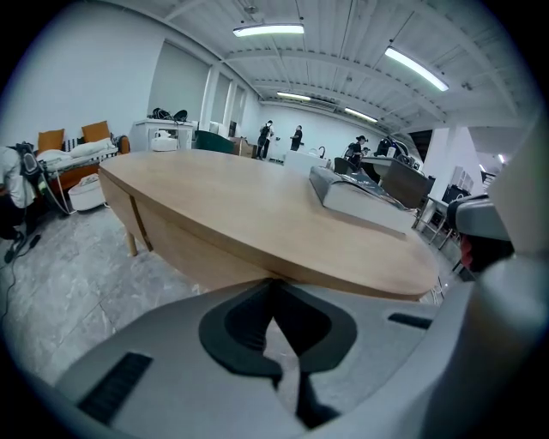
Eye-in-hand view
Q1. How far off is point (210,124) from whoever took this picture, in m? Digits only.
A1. 3.071

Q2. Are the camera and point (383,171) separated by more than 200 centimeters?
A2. No

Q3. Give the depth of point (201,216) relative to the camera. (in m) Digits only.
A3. 0.102

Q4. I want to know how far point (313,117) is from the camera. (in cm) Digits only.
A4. 418.0

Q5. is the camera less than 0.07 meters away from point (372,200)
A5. No

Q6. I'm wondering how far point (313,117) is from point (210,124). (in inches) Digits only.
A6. 148.2

